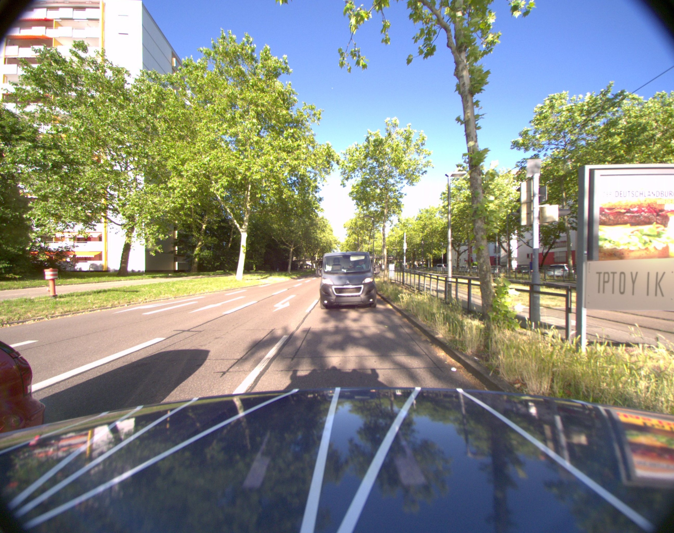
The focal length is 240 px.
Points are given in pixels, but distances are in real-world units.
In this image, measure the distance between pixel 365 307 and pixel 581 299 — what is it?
6.65m

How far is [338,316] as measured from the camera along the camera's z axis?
26.2ft

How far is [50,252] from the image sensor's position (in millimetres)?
15249

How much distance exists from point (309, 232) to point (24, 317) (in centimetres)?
3487

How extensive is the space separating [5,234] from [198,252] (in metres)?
18.5

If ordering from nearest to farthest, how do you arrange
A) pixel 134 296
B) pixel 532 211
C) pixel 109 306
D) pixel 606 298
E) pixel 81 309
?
pixel 606 298 → pixel 532 211 → pixel 81 309 → pixel 109 306 → pixel 134 296

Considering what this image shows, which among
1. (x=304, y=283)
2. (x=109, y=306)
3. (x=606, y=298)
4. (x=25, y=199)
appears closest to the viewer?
(x=606, y=298)

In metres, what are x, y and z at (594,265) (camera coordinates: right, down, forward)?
(3.43, -0.05, 3.18)

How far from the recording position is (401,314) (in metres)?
7.30

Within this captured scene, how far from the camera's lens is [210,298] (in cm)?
1397

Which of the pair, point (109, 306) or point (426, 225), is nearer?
point (109, 306)

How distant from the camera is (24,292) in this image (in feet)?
39.4

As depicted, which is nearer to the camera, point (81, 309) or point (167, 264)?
point (81, 309)

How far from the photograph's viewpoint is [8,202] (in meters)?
13.7

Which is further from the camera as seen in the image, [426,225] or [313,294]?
[426,225]

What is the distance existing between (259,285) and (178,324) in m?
14.2

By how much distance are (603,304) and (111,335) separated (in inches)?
411

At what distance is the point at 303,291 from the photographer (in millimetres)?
16648

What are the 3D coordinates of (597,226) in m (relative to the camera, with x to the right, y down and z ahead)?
(3.44, -0.56, 3.14)

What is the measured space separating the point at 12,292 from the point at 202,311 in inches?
446

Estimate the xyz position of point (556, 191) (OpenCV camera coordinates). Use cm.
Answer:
(2037, -729, 2215)

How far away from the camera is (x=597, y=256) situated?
3.17 m

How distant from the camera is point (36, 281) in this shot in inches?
568
